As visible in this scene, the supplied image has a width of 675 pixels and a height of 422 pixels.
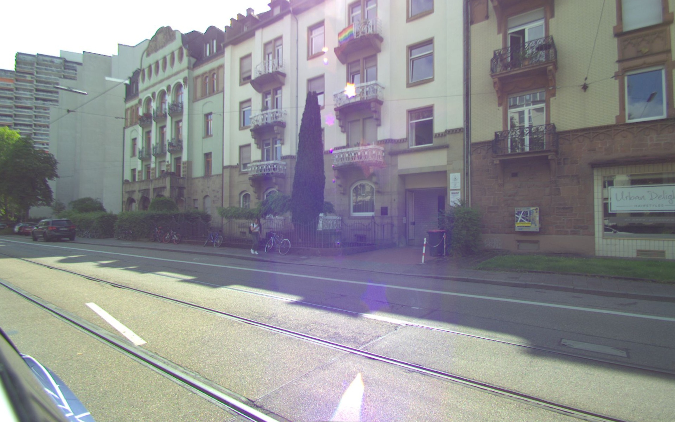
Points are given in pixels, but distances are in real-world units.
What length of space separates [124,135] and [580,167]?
147 feet

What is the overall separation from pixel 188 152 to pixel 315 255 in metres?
22.4

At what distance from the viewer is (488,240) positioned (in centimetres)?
1628

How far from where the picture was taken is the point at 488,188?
53.7 feet

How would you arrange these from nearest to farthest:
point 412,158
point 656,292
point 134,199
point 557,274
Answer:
point 656,292 < point 557,274 < point 412,158 < point 134,199

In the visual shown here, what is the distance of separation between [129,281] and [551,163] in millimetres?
15647

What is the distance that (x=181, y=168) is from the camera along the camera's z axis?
32605 millimetres

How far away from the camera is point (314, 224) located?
1623 centimetres

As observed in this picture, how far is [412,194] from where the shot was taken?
20.4m

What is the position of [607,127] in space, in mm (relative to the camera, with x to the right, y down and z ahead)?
(10777, -3127, 13738)

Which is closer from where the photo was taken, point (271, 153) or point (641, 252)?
point (641, 252)

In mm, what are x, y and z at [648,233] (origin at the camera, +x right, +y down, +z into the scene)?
(11643, 839, 12916)

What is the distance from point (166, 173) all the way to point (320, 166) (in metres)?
23.5

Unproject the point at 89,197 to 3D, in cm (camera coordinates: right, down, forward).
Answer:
(-3523, -175, 5089)

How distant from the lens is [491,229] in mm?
16274

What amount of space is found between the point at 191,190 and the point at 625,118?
30.6 meters

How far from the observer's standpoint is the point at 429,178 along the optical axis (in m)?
18.9

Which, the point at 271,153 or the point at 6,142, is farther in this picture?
the point at 6,142

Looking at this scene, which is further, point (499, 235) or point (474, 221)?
point (499, 235)

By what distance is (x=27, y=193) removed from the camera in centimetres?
4439

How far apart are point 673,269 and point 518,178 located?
22.8 feet

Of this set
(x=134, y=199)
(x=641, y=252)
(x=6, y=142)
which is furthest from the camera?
(x=6, y=142)

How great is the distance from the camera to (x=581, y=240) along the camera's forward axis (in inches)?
557
